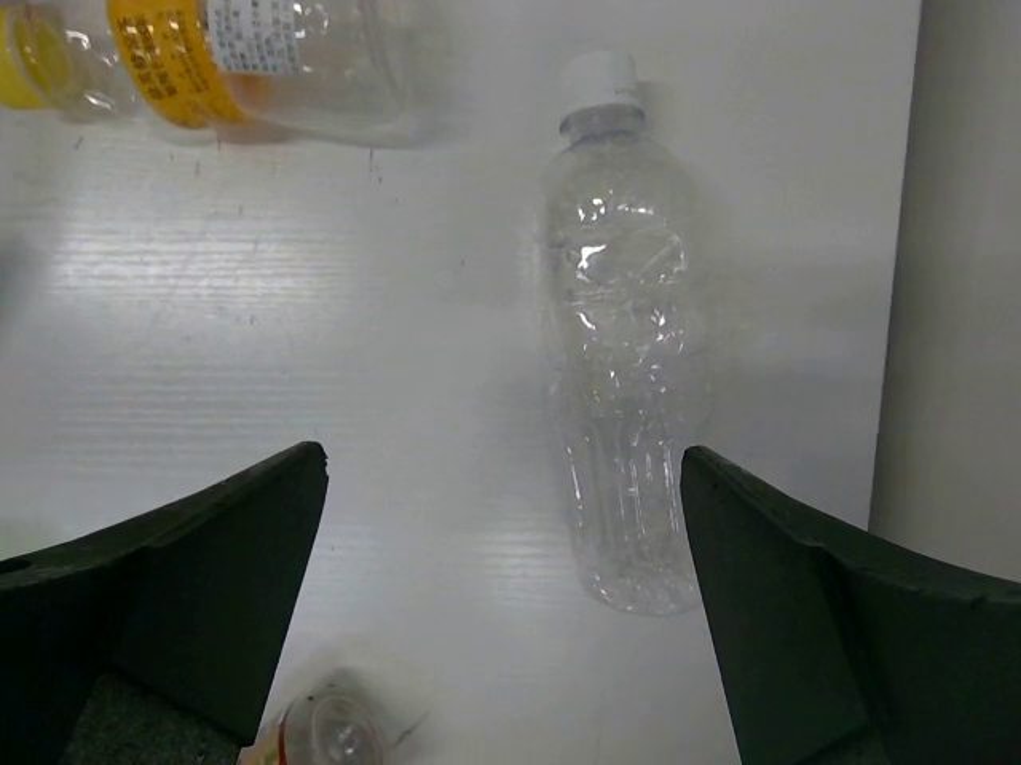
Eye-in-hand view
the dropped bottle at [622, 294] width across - 6.9 cm
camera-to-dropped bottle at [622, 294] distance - 26.6 cm
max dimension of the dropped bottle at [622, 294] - 24.2 cm
